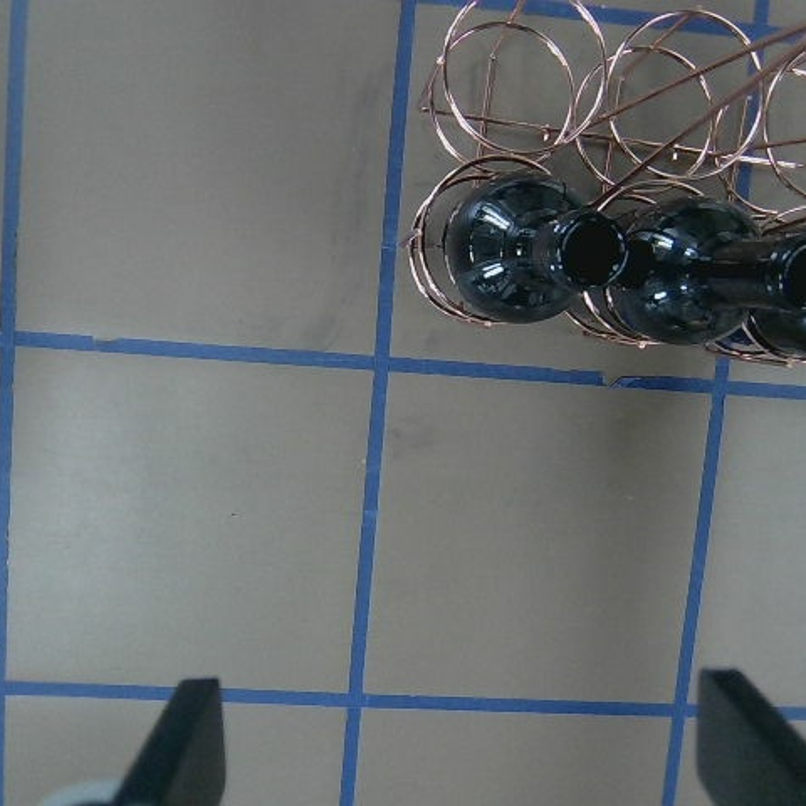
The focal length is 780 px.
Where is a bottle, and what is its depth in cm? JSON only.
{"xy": [524, 244], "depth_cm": 33.0}
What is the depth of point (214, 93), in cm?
49.8
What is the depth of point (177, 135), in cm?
49.9
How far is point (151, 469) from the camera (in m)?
0.524
